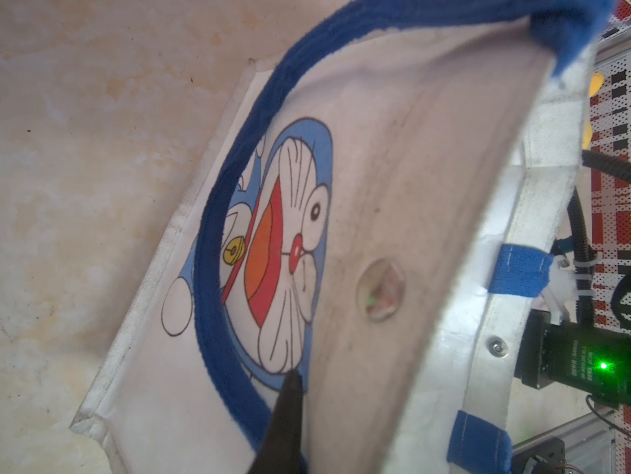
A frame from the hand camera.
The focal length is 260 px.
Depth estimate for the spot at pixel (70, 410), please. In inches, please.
9.3 in

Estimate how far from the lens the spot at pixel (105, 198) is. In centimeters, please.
24.6 cm

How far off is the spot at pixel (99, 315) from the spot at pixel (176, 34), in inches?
10.9 in

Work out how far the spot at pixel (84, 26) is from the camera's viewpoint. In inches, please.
9.4 in

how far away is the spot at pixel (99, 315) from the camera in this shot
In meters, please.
0.245 m

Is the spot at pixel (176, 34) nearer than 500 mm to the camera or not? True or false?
true

